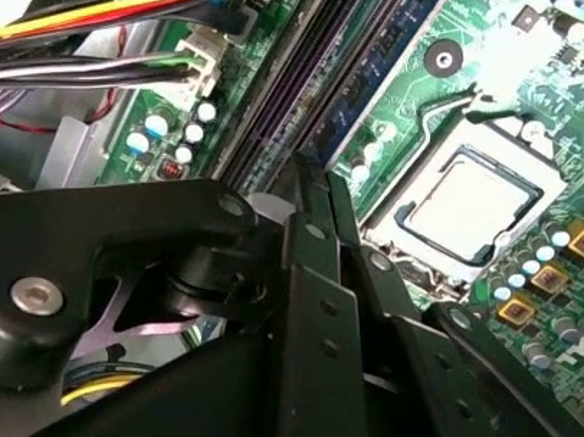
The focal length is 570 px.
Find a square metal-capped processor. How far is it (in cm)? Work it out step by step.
Position in the image: (475, 191)
Endpoints: (414, 257), (518, 141)
Apparent size = √((518 − 414)² + (257 − 141)²) = 156 px
Physical size ≈ 5.4 cm
Distance from the camera = focal length × physical size / apparent size = 570 × 5.4 / 156 = 19.7 cm
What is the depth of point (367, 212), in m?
0.207
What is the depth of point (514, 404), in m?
0.105
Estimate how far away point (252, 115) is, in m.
0.186
